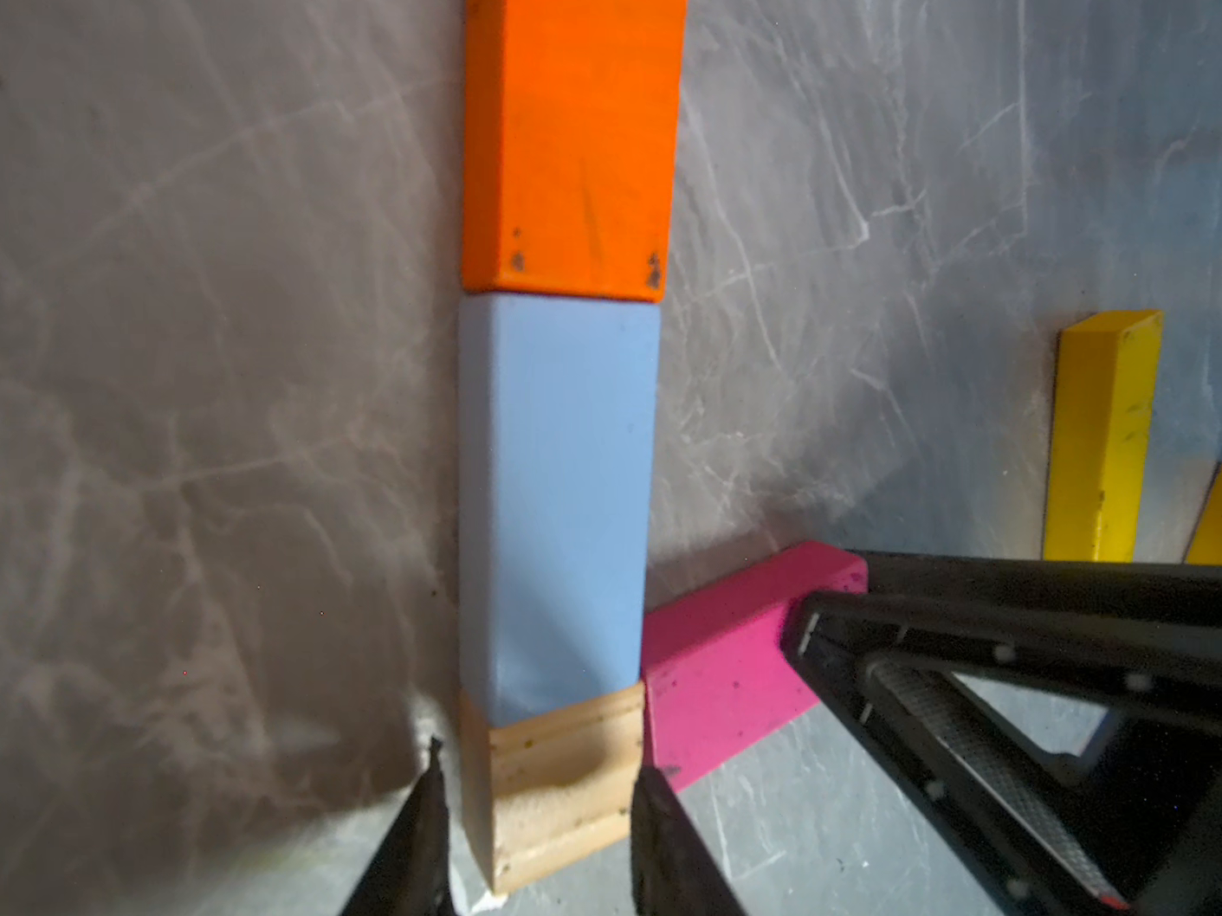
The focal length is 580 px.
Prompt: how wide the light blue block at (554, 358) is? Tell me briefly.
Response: The light blue block at (554, 358): about 30 millimeters.

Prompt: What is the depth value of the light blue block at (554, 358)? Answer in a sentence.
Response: It's about 82 millimeters away.

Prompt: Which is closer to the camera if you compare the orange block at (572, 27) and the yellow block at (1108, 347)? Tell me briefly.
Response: The orange block, by the look of it.

